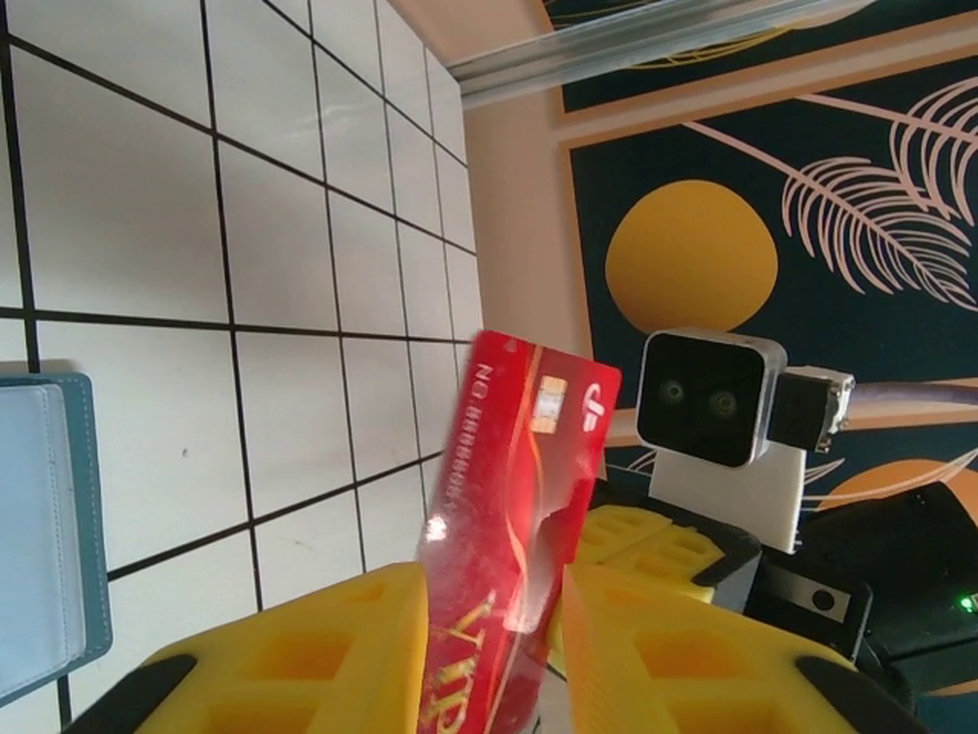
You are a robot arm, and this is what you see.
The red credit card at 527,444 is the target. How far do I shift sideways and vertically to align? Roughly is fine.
6 mm right and 10 mm up
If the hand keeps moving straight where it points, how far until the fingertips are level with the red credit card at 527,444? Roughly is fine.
26 mm
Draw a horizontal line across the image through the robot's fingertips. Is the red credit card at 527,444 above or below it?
above
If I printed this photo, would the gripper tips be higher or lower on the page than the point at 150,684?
higher
